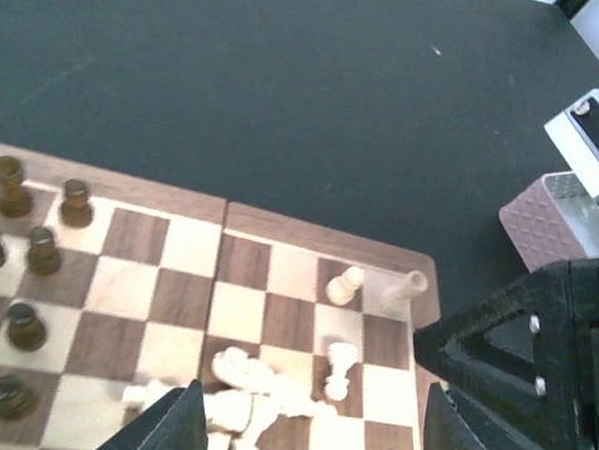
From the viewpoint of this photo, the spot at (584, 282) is 15.2 cm away.
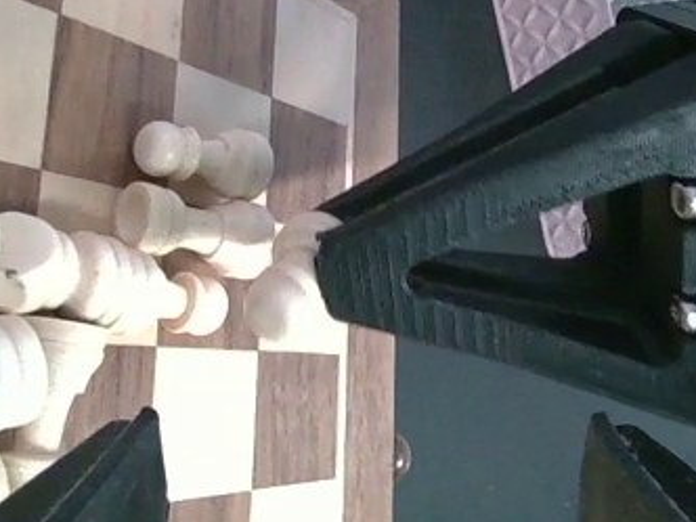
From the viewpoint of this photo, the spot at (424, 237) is 14.0 cm away.
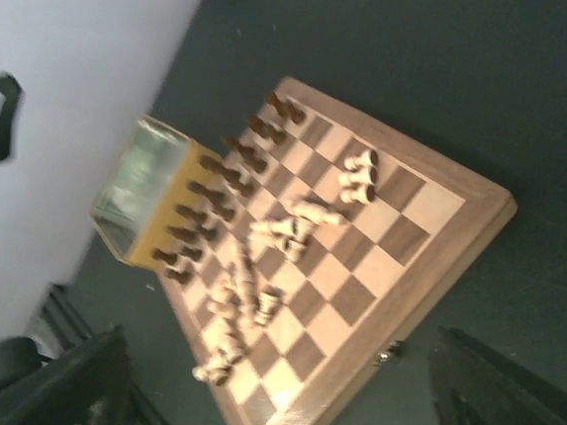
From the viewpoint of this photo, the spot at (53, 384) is 6.3 cm away.
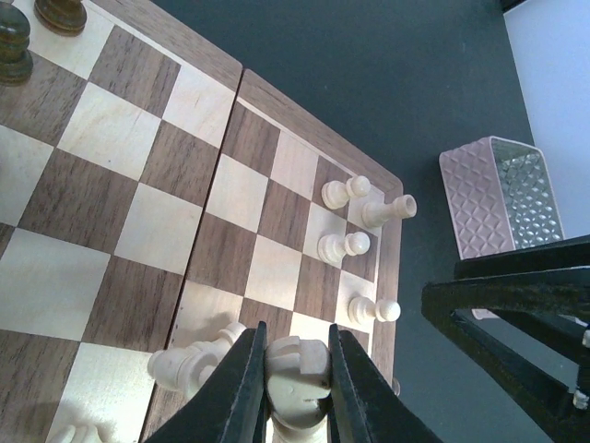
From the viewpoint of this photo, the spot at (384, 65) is 33.4 cm away.
